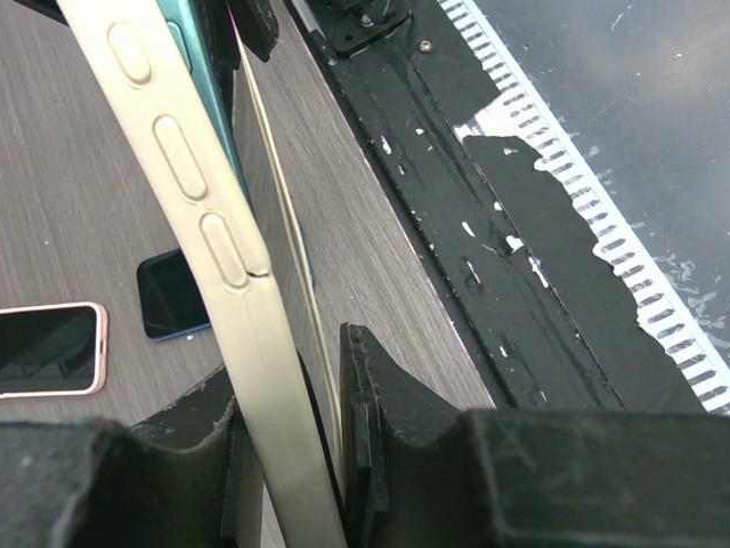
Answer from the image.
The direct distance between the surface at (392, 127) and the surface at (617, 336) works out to 22.4 cm.
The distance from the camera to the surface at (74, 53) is 46.8 cm.
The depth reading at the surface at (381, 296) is 37.5 cm.
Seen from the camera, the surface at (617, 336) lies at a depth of 34.3 cm.
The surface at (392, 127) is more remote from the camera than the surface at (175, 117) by 33.2 cm.
